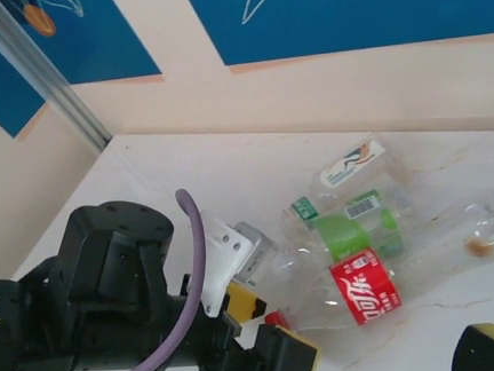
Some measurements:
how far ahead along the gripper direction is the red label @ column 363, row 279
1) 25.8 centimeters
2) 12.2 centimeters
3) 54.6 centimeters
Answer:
1)
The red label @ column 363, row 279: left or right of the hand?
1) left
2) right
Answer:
2)
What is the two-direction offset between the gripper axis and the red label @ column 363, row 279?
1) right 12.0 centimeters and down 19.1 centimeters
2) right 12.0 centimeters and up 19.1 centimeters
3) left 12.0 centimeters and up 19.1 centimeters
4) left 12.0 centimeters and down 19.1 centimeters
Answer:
1)
